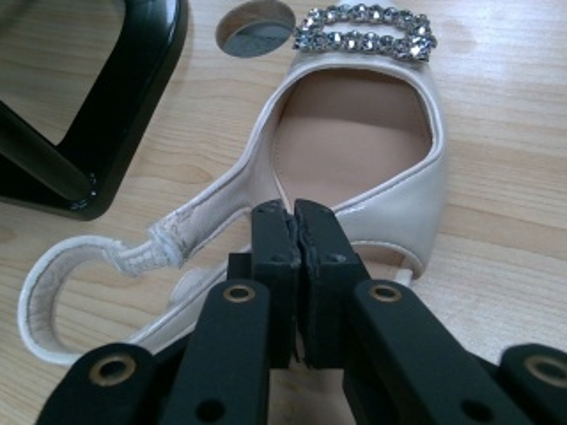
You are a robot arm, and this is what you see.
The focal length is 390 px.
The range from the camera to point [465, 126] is 18 cm.
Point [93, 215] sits 19 cm from the camera.
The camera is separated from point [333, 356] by 8 cm.
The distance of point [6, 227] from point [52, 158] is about 7 cm.
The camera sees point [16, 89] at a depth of 25 cm.
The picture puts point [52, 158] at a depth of 16 cm.
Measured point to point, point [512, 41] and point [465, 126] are 6 cm apart.
